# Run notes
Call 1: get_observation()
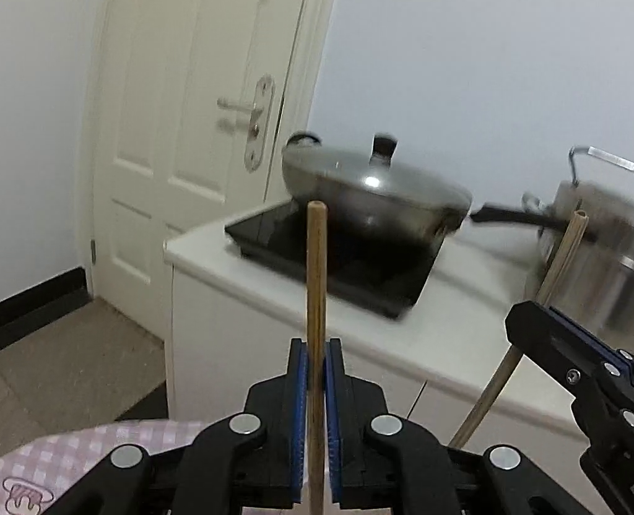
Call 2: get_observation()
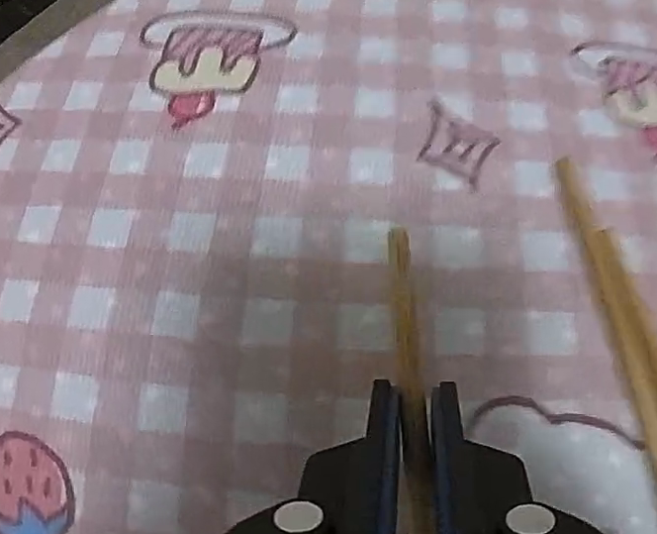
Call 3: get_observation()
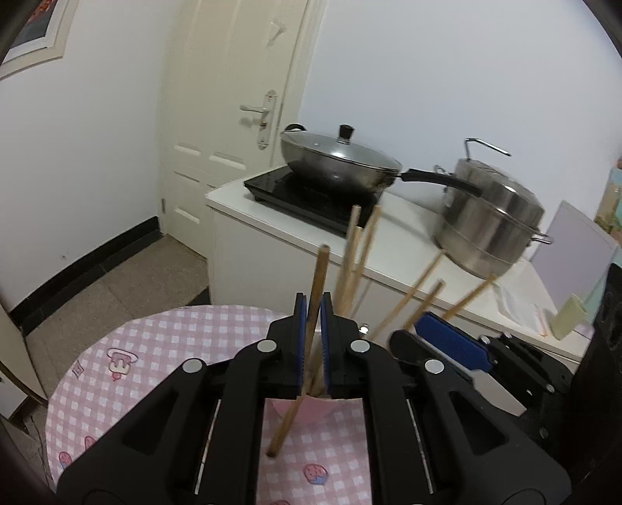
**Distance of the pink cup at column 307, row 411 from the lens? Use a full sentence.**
The picture puts the pink cup at column 307, row 411 at a depth of 188 millimeters.

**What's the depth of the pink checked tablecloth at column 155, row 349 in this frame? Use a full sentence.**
From the lens, the pink checked tablecloth at column 155, row 349 is about 249 millimeters away.

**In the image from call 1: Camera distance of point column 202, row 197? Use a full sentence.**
Measured from the camera, point column 202, row 197 is 1094 millimeters away.

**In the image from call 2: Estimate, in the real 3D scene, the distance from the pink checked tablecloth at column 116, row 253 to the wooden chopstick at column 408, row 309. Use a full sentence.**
Measured point to point, the pink checked tablecloth at column 116, row 253 and the wooden chopstick at column 408, row 309 are 79 millimeters apart.

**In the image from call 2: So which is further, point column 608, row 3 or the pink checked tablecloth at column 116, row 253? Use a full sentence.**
Out of point column 608, row 3 and the pink checked tablecloth at column 116, row 253, the one further from the camera is point column 608, row 3.

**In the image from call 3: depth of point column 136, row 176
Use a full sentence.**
The distance from the camera to point column 136, row 176 comes out to 1160 millimeters.

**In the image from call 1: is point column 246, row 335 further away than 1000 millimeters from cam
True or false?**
false

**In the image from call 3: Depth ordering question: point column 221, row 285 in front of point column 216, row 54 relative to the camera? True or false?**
true

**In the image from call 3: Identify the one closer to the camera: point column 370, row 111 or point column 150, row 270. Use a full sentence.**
In the comparison between point column 370, row 111 and point column 150, row 270, the closer to the camera is point column 370, row 111.

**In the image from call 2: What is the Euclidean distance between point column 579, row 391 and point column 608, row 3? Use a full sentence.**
Between point column 579, row 391 and point column 608, row 3, the distance is 157 millimeters.

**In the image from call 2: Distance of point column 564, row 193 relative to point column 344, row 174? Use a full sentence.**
Measured in 3D, the distance from point column 344, row 174 to point column 564, row 193 is 63 millimeters.

